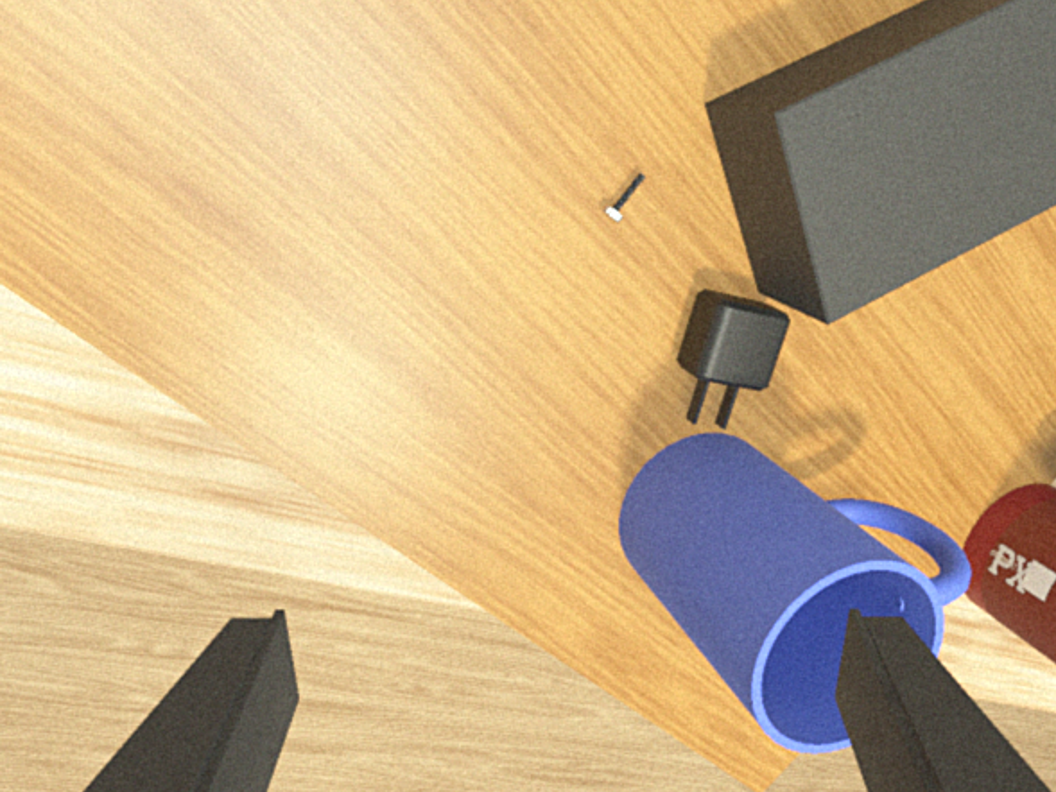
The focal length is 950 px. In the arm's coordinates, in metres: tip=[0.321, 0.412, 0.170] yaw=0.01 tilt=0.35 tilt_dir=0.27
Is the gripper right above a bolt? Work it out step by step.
Bolt: at (623, 199)
Where the gripper would land: (343, 271)
Gap right in the image ≈ 0.092 m
Gap up in the image ≈ 0.018 m
Image right, in the arm's axes = (cos(yaw), sin(yaw)) = (cos(0.01), sin(0.01)) = (1.000, 0.010)
Image up, in the arm's axes = (-sin(yaw), cos(yaw)) = (-0.010, 1.000)
Move = gap right · image right + gap up · image up = 0.092 · (1.000, 0.010) + 0.018 · (-0.010, 1.000) = (0.092, 0.019) m
New position = tip + move = (0.321, 0.412) + (0.092, 0.019) = (0.413, 0.431) m
Length of the move = √(0.092² + 0.019²) = 0.094 m
Lined up (within 0.02 m)? 0.094 ≥ 0.02, so no
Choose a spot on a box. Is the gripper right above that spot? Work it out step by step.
Box: at (913, 142)
Where the gripper would land: (343, 271)
Gap right in the image ≈ 0.172 m
Gap up in the image ≈ 0.037 m
Image right, in the arm's axes = (cos(yaw), sin(yaw)) = (cos(0.01), sin(0.01)) = (1.000, 0.010)
Image up, in the arm's axes = (-sin(yaw), cos(yaw)) = (-0.010, 1.000)
Move = gap right · image right + gap up · image up = 0.172 · (1.000, 0.010) + 0.037 · (-0.010, 1.000) = (0.172, 0.039) m
New position = tip + move = (0.321, 0.412) + (0.172, 0.039) = (0.493, 0.451) m
Length of the move = √(0.172² + 0.039²) = 0.176 m
Lined up (within 0.02 m)? 0.176 ≥ 0.02, so no
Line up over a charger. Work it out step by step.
Charger: at (730, 348)
Where the gripper would land: (343, 271)
Gap right in the image ≈ 0.127 m
Gap up in the image ≈ -0.032 m
Image right, in the arm's axes = (cos(yaw), sin(yaw)) = (cos(0.01), sin(0.01)) = (1.000, 0.010)
Image up, in the arm's axes = (-sin(yaw), cos(yaw)) = (-0.010, 1.000)
Move = gap right · image right + gap up · image up = 0.127 · (1.000, 0.010) + (-0.032) · (-0.010, 1.000) = (0.127, -0.031) m
New position = tip + move = (0.321, 0.412) + (0.127, -0.031) = (0.448, 0.381) m
Length of the move = √(0.127² + (-0.031)²) = 0.131 m
Lined up before moving (within 0.02 m)? 0.131 ≥ 0.02, so no
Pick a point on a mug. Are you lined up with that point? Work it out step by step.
Mug: at (768, 559)
Where the gripper would land: (343, 271)
Gap right in the image ≈ 0.109 m
Gap up in the image ≈ -0.079 m
Image right, in the arm's axes = (cos(yaw), sin(yaw)) = (cos(0.01), sin(0.01)) = (1.000, 0.010)
Image up, in the arm's axes = (-sin(yaw), cos(yaw)) = (-0.010, 1.000)
Move = gap right · image right + gap up · image up = 0.109 · (1.000, 0.010) + (-0.079) · (-0.010, 1.000) = (0.110, -0.078) m
New position = tip + move = (0.321, 0.412) + (0.110, -0.078) = (0.431, 0.334) m
Length of the move = √(0.110² + (-0.078)²) = 0.135 m
Lined up (within 0.02 m)? 0.135 ≥ 0.02, so no
